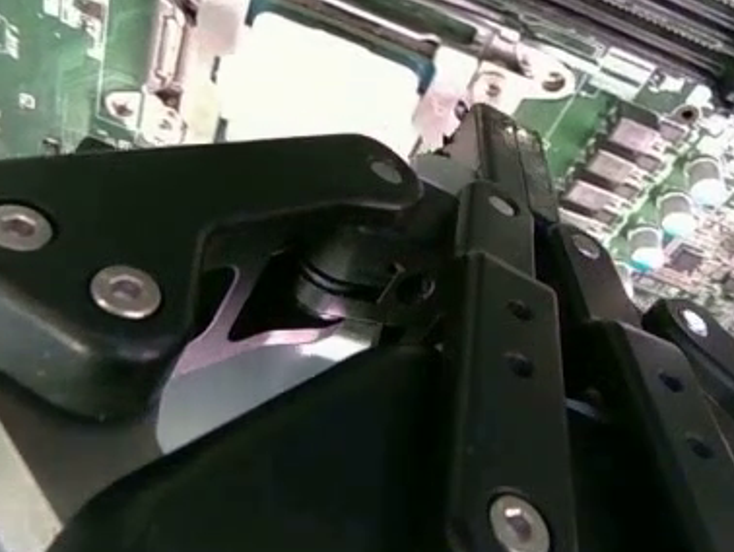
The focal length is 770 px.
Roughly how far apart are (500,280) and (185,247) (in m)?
0.04

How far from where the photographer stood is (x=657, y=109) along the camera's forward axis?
171mm

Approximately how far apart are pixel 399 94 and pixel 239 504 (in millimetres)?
123

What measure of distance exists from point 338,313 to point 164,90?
0.339ft

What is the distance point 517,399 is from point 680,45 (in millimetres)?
108

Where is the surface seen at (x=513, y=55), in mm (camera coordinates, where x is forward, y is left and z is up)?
(166, -33, 49)

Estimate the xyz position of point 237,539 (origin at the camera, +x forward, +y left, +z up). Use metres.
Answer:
(0.065, 0.010, -0.021)

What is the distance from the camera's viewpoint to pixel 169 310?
0.255ft

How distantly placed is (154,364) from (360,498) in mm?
23

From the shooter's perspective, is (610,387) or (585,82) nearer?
(610,387)

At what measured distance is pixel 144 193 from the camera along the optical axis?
0.09m

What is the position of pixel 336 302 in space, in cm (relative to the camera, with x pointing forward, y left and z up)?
(11.2, 0.4, -0.4)

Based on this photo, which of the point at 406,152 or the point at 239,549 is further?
the point at 406,152

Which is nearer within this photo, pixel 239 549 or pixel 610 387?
pixel 239 549

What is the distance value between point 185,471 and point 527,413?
0.109 feet

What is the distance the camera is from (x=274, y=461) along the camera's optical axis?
0.07 metres

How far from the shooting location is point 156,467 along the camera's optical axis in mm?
69

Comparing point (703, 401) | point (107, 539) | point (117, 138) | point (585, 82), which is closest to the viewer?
point (107, 539)

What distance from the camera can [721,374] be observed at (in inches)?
4.34

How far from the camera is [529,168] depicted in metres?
0.14

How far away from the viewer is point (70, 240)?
3.12 inches

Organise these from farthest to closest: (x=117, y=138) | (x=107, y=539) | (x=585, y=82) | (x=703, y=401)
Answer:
(x=117, y=138) > (x=585, y=82) > (x=703, y=401) > (x=107, y=539)

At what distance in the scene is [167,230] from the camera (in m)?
0.09
